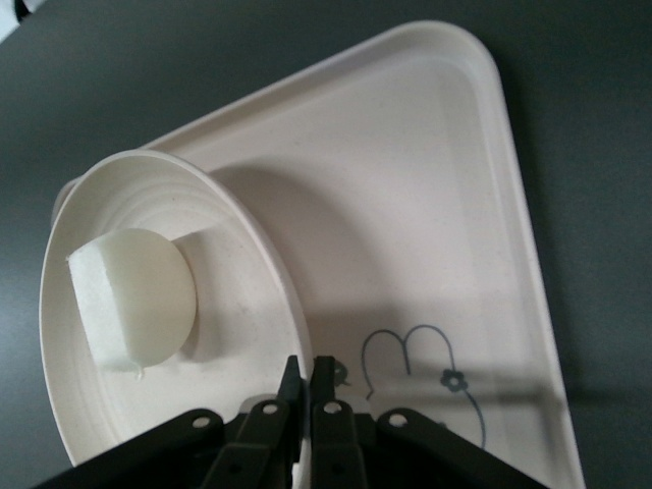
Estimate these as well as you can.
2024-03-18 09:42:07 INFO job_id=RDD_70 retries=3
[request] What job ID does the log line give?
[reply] RDD_70
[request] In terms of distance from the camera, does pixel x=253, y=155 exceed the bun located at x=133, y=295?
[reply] Yep.
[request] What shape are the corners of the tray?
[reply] Rounded
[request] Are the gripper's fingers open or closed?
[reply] Closed or nearly closed
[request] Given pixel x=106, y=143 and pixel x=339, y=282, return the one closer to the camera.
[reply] Pixel x=339, y=282.
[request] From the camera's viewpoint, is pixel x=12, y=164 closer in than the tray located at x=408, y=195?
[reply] Nope.
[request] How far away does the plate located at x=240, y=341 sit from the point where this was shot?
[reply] 20 cm.
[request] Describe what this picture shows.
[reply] A black gripper is at the rim of a pale round dish holding a white, bun-like item, with a pale tray bearing a line drawing beneath it on a dark surface.
